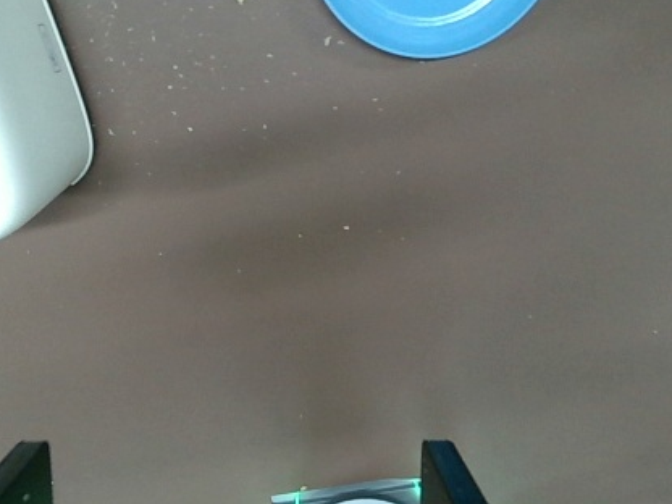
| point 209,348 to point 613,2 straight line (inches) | 18.8 |
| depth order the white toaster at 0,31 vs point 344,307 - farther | point 344,307 |
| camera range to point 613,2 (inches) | 20.5 |
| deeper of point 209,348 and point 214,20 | point 209,348 |
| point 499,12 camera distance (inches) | 19.8 |
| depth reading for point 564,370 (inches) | 26.2 |
